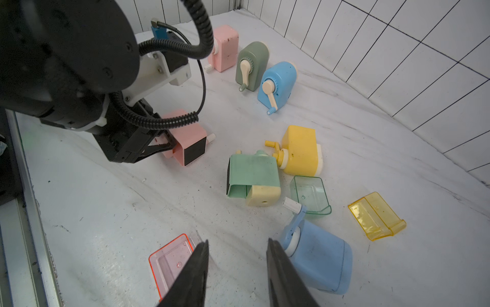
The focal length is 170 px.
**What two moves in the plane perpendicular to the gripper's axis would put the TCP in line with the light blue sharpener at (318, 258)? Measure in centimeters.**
Move 8.8 cm right and 9.4 cm down.

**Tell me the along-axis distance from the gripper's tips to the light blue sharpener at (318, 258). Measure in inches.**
I'd say 2.4 in.

